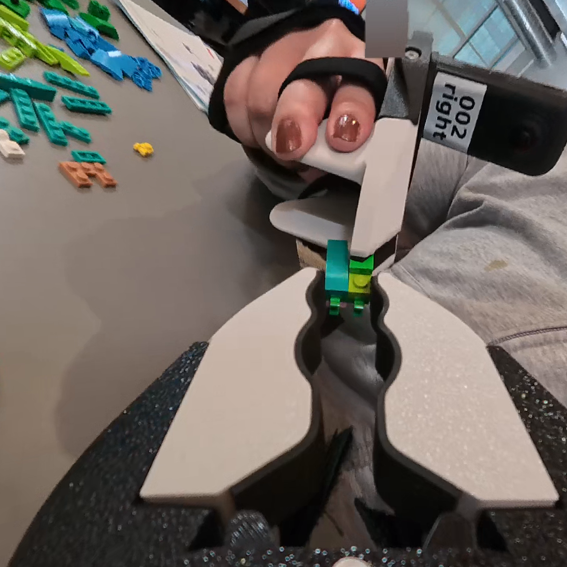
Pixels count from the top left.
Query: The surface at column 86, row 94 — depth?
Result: The surface at column 86, row 94 sits about 31.0 cm away.
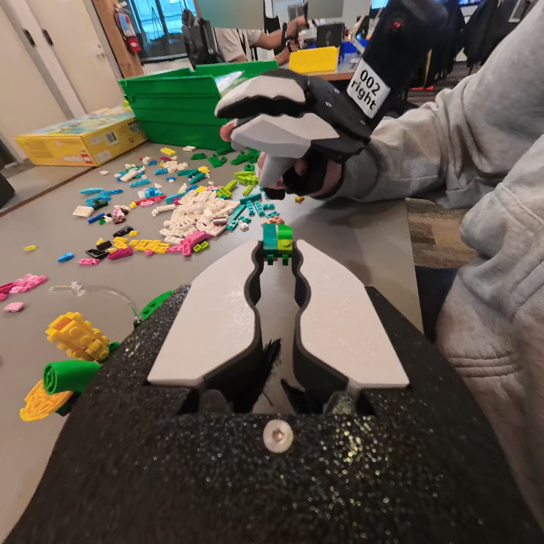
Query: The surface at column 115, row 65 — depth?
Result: The surface at column 115, row 65 sits about 402.8 cm away.
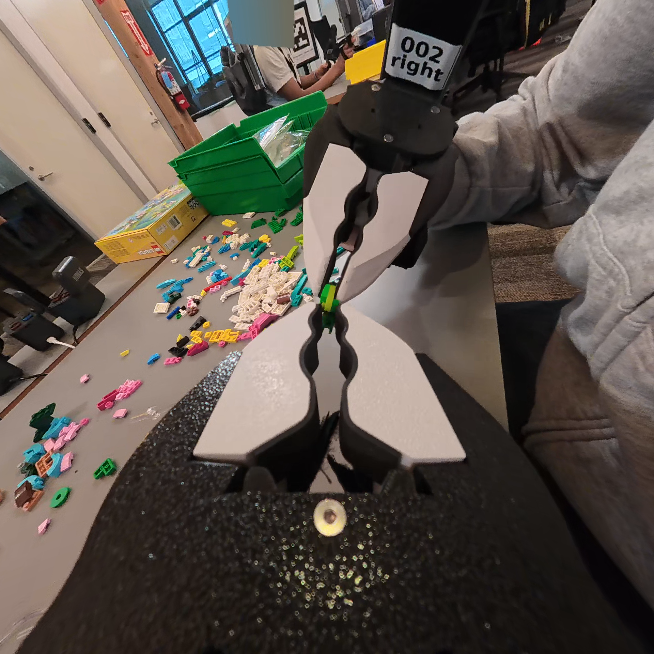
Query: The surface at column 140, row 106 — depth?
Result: The surface at column 140, row 106 sits about 393.1 cm away.
